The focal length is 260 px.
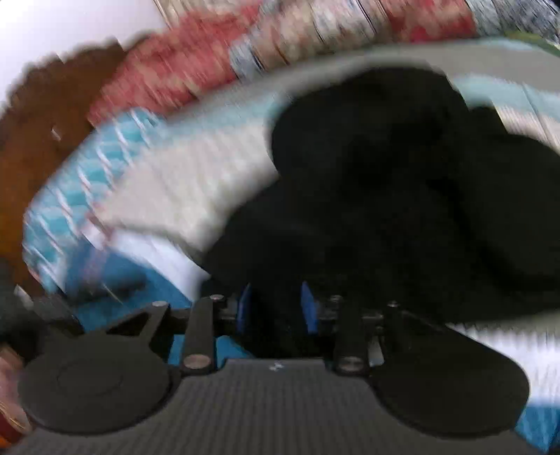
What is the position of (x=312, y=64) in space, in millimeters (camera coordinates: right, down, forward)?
(98, -397, 554)

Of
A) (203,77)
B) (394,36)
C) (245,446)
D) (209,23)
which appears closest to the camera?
(245,446)

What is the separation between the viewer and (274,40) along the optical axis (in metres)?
0.545

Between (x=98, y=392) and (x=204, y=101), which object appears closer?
(x=98, y=392)

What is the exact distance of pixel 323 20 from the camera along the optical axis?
0.471m

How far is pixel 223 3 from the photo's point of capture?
3.182 ft

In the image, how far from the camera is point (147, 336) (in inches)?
2.57

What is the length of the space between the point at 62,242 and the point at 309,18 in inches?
33.92

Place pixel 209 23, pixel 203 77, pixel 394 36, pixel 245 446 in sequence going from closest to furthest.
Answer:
pixel 245 446 < pixel 394 36 < pixel 203 77 < pixel 209 23

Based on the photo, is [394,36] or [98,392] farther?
[394,36]

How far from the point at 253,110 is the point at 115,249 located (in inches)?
14.84

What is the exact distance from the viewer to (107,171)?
65.7 centimetres

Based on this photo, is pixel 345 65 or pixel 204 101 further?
pixel 204 101

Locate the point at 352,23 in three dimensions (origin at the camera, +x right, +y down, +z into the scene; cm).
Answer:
(18.1, -45.8, 44.2)

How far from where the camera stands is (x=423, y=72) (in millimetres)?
240

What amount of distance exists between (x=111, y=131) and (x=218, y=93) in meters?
0.415

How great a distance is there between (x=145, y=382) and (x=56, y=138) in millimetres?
1092

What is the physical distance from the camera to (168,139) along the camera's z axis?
65.9 centimetres

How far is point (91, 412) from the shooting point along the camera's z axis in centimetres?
3.2

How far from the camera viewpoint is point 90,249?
0.455 metres

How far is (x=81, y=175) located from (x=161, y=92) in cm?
38.7

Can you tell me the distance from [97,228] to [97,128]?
1.932ft

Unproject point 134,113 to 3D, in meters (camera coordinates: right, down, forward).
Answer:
(-0.488, -0.390, 0.766)
